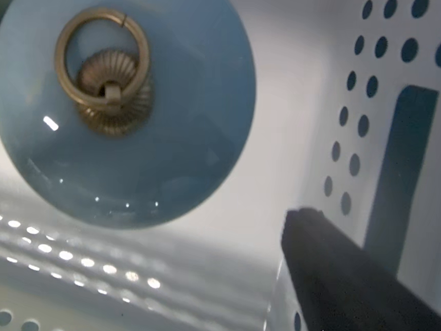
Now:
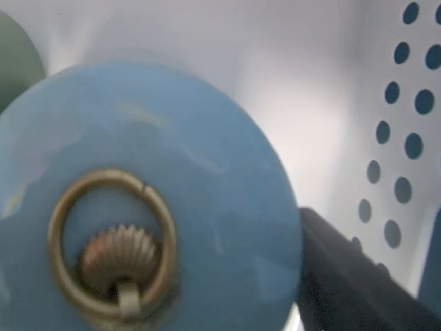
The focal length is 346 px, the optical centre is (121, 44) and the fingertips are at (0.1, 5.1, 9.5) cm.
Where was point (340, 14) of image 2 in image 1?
out of view
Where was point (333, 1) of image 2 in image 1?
out of view
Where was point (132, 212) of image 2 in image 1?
[117, 40]
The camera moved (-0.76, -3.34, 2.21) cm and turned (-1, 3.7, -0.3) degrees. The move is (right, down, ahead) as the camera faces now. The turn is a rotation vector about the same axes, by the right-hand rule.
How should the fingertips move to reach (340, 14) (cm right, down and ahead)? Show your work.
In image 1: out of view, so can't triangulate
Depth ≈ 15.7 cm
Right of the camera = (x − centre x) × depth ÷ focal length = (340 − 121) × 15.7 ÷ 346 = 9.9 cm
Down from the camera = (y − centre y) × depth ÷ focal length = (14 − 44) × 15.7 ÷ 346 = -1.4 cm
Offset = (right, down, depth) − fingertips = (9.9, -1.4, 15.7) − (0.1, 5.1, 9.5) = (9.8, -6.5, 6.2) cm
If I closed now, would that point be between the fingertips? no
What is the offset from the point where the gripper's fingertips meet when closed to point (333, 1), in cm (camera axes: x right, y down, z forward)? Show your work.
In image 1: out of view, so can't triangulate
Depth ≈ 15.7 cm
Right of the camera ≈ 9.6 cm
Down from the camera ≈ -1.8 cm
Offset = (right, down, depth) − fingertips = (9.6, -1.8, 15.7) − (0.1, 5.1, 9.5) = (9.5, -6.9, 6.2) cm
If I closed now, would that point be between the fingertips? no
